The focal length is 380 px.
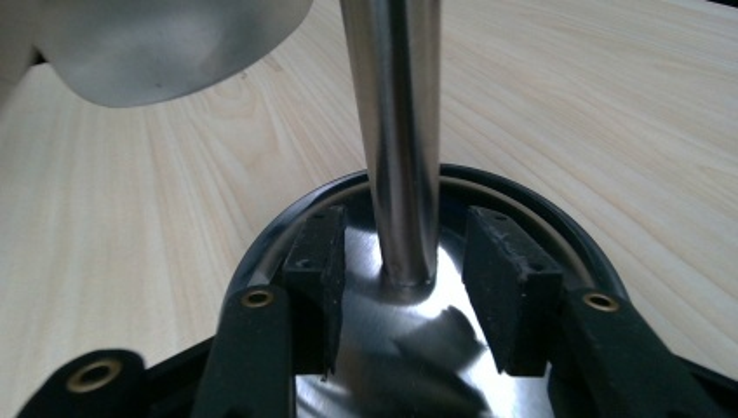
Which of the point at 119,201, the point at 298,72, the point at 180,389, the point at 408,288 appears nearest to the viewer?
the point at 180,389

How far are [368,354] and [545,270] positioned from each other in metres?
0.052

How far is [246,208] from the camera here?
0.616 ft

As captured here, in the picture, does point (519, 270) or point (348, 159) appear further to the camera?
point (348, 159)

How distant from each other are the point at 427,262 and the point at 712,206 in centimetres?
14.1

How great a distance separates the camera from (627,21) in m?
0.282

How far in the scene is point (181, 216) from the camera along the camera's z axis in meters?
0.189

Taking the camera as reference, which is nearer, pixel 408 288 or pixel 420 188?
pixel 420 188

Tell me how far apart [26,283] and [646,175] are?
0.288 m

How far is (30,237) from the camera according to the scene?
19.3 cm

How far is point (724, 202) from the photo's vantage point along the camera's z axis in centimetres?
15.8

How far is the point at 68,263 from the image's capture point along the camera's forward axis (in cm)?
17.7

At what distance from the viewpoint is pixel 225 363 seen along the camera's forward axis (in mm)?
53

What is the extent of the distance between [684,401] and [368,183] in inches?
5.60

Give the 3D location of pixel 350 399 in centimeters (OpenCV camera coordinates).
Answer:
(-0.4, 4.7, 9.3)

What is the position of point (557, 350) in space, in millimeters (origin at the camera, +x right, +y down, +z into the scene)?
(35, 26, 69)

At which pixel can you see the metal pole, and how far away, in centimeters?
[395, 131], 7.1 centimeters

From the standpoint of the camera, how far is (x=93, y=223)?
0.635 ft
